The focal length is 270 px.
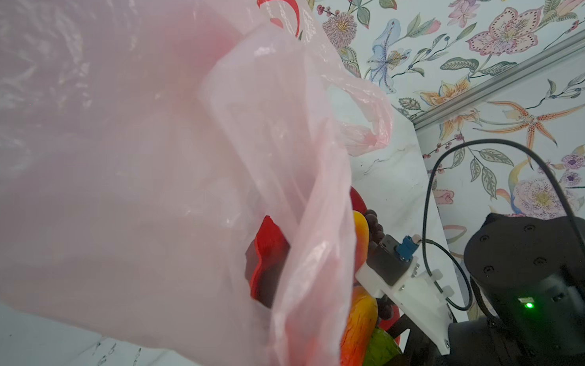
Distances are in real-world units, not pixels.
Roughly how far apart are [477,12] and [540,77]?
293mm

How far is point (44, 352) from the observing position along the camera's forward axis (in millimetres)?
180

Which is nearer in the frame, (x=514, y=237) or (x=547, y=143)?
(x=514, y=237)

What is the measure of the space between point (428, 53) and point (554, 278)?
0.69 meters

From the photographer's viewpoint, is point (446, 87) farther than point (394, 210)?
Yes

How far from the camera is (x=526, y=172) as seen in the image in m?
0.68

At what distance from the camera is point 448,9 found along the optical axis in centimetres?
57.7

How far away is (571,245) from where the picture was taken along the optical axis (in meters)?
0.15

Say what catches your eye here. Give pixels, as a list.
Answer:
- bag (171, 145)

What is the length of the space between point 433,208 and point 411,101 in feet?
1.10

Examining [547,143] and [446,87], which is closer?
[547,143]

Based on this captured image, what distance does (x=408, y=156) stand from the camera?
730 mm

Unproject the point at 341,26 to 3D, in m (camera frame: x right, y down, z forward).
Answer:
(0.114, -0.341, 0.600)

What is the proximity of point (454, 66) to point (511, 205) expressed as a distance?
0.38 m

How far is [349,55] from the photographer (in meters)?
0.67

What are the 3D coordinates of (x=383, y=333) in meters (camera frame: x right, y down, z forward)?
(0.094, 0.144, 0.279)

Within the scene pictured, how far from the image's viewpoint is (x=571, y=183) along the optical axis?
0.61 metres

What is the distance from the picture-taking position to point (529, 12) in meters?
0.58
